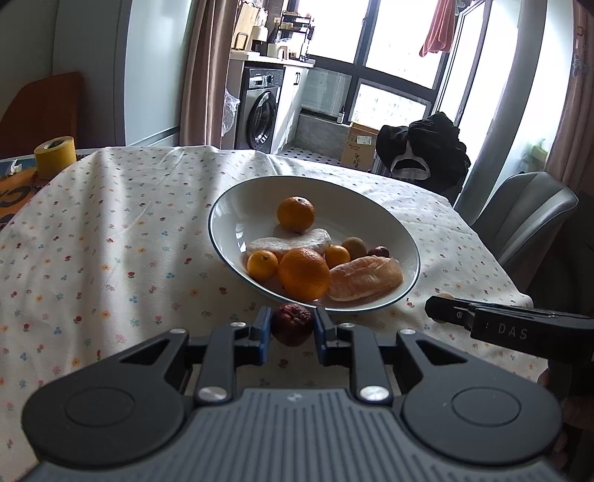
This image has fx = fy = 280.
Let me know the depth of the point at (94, 135). Write numbers in words. Answer: Seven hundred forty-six millimetres.
Please report the distance between the lens and the point at (361, 250). Write numbers in words. Answer: Two hundred sixty-two millimetres.
How far into the scene is the point at (288, 101), counting from the camera? Write numbers in words. Answer: Two thousand one hundred three millimetres.
